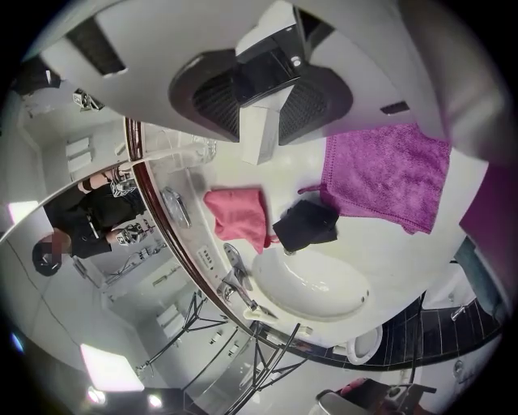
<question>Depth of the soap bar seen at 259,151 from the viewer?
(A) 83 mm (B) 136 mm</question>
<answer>(B) 136 mm</answer>
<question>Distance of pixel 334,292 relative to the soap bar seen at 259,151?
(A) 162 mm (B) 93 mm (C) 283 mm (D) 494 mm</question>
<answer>(D) 494 mm</answer>
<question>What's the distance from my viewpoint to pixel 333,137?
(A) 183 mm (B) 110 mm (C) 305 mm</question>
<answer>(B) 110 mm</answer>
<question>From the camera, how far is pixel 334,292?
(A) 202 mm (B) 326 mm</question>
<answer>(B) 326 mm</answer>
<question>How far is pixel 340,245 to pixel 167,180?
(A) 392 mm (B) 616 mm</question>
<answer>(A) 392 mm</answer>
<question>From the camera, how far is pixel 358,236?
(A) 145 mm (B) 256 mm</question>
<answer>(A) 145 mm</answer>
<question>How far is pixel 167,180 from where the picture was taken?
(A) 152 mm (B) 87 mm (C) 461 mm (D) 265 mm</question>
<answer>(D) 265 mm</answer>
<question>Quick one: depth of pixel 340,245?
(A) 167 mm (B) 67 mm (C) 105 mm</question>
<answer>(A) 167 mm</answer>
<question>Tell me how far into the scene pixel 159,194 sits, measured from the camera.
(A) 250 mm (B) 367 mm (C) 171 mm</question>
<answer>(A) 250 mm</answer>
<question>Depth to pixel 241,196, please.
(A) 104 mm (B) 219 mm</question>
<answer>(B) 219 mm</answer>
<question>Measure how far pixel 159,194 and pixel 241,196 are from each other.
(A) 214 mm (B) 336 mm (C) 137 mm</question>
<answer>(A) 214 mm</answer>
